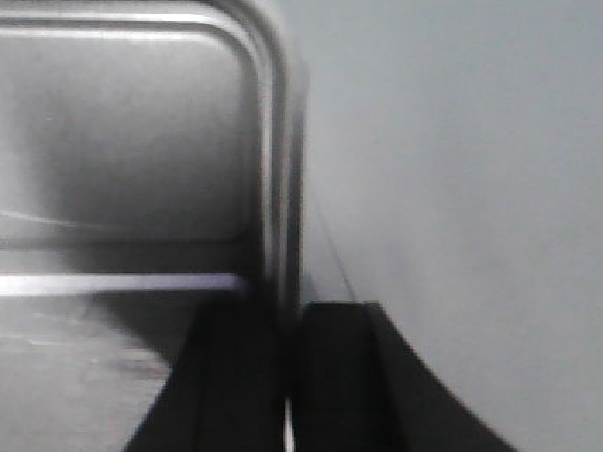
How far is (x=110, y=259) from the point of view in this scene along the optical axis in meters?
0.11

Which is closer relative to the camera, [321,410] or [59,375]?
[321,410]

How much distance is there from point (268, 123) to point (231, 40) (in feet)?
0.04

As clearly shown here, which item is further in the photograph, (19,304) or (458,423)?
(19,304)

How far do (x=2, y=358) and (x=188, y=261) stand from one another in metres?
0.04

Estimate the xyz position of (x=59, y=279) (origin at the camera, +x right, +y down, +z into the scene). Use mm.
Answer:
(-40, 9, 115)

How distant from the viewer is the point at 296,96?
0.330ft

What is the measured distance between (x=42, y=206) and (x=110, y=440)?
0.05 meters

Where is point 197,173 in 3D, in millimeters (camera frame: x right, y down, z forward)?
(-16, -8, 108)

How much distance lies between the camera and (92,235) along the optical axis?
0.11 metres

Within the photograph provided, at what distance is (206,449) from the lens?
0.08 metres

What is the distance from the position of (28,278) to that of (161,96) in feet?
0.13

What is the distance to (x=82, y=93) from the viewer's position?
0.10m

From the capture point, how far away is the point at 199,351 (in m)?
0.10

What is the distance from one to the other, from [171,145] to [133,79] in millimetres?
12

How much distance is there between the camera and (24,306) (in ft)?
0.39

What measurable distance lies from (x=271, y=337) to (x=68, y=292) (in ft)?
0.13

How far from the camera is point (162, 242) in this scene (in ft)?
0.37

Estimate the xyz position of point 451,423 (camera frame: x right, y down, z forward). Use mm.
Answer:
(16, 21, 78)

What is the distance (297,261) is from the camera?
0.11m

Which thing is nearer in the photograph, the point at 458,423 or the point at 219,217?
the point at 458,423
